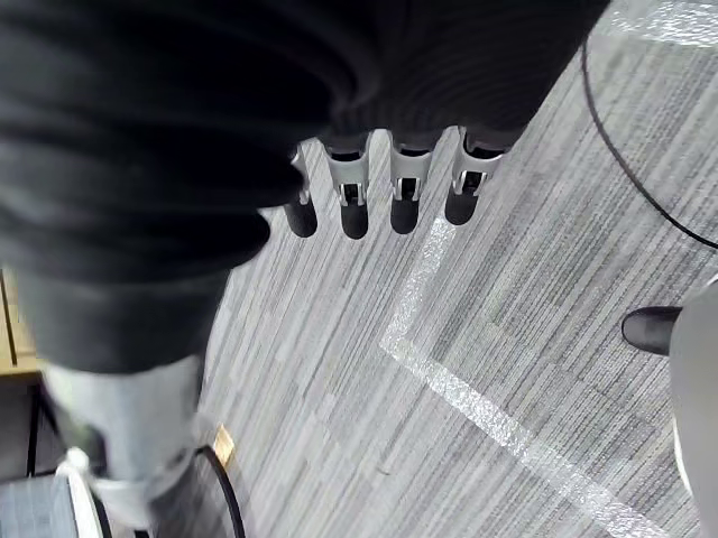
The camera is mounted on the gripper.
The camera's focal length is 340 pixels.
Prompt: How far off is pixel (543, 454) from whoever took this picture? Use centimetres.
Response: 55.3 cm

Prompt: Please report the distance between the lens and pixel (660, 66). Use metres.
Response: 0.467 m

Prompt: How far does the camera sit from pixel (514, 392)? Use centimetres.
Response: 57.9 cm

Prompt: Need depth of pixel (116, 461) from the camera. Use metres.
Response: 0.070 m

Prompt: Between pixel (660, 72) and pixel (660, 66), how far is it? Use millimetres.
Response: 8 mm

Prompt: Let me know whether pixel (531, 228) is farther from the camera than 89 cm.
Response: no

